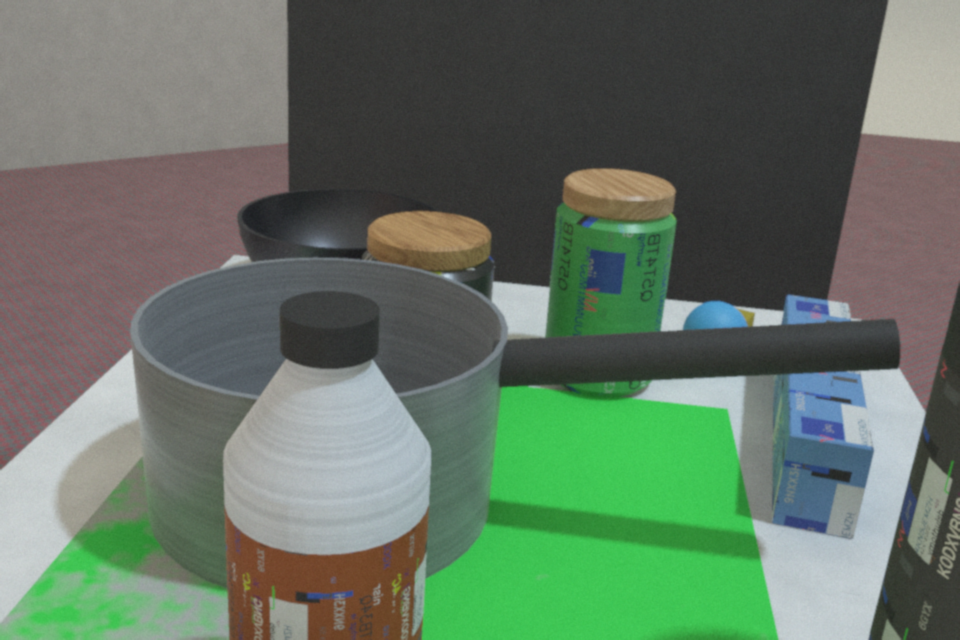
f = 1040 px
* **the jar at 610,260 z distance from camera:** 598mm
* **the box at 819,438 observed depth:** 497mm
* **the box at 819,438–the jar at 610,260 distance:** 161mm
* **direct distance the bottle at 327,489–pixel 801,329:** 232mm
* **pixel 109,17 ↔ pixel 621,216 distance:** 3183mm
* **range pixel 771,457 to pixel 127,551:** 342mm
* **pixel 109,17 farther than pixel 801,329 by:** 2917mm
